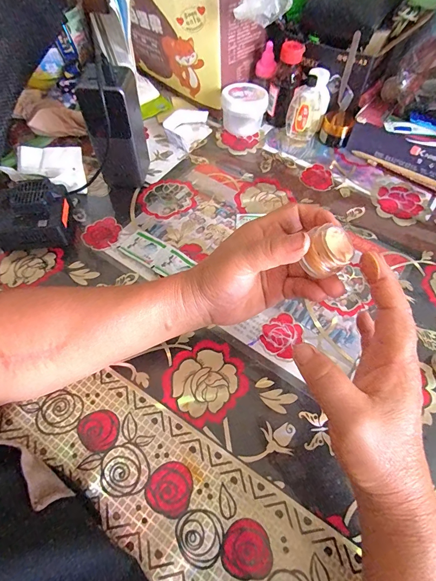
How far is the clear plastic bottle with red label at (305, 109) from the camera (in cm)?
49.2
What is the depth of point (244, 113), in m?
0.484
